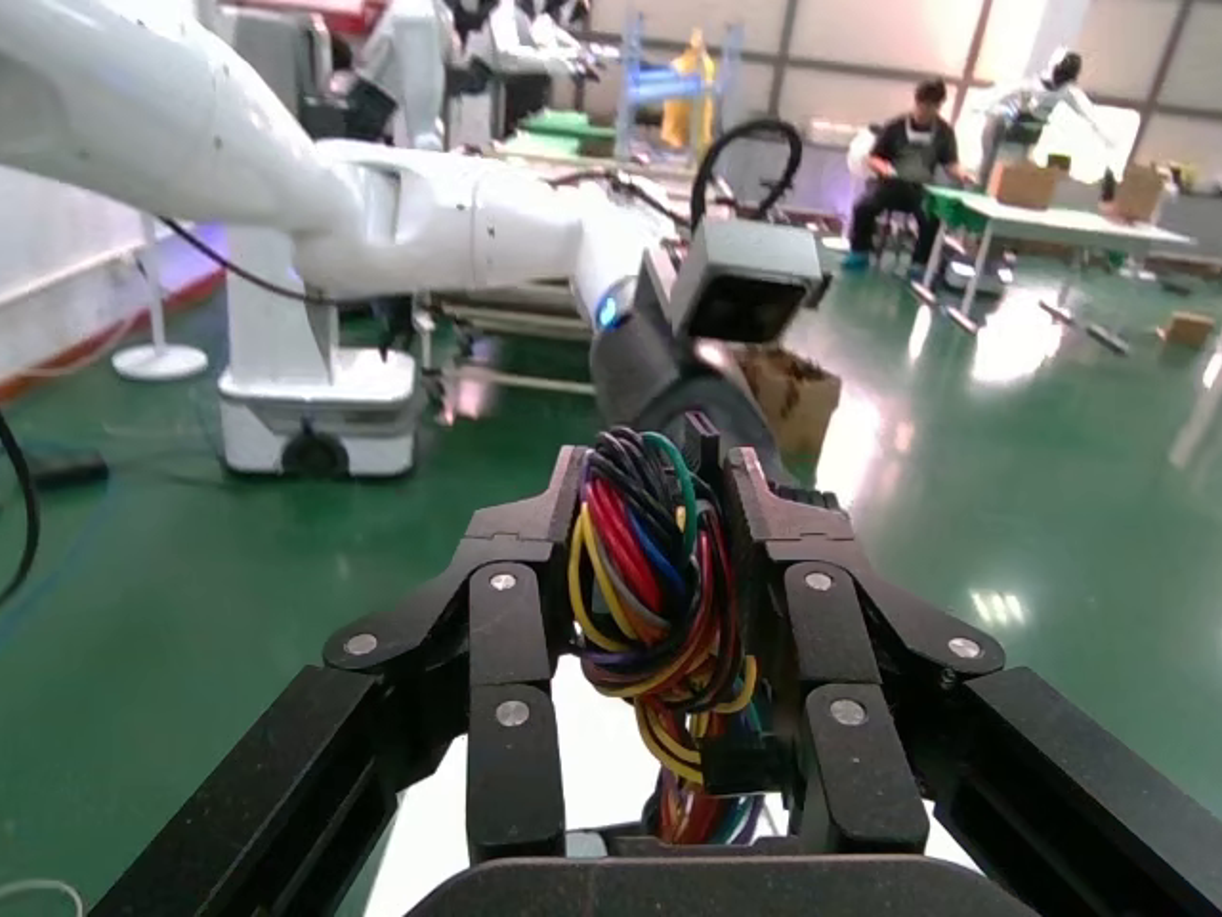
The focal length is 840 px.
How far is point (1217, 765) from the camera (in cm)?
200.0
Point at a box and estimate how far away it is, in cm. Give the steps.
Pixel: (1024, 182)
Edge pixels: (991, 178), (1055, 191)
Span in pixels = sqrt((1055 - 991)**2 + (191 - 178)**2) = 65 px
Physical span ~ 40.0 cm
Distance from the camera = focal length * physical span / span in pixels = 840 * 40.0 / 65 = 516.9 cm
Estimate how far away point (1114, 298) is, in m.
5.891
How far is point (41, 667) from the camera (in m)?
1.879
